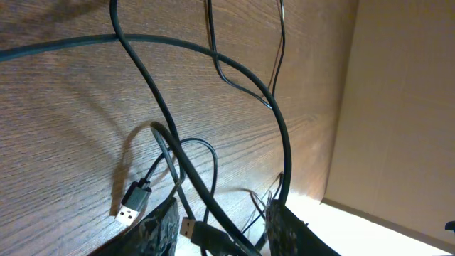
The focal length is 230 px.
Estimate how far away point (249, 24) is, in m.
0.263
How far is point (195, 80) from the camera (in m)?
0.207
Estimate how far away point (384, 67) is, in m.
0.751
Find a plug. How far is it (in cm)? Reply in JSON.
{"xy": [135, 199], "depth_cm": 16.4}
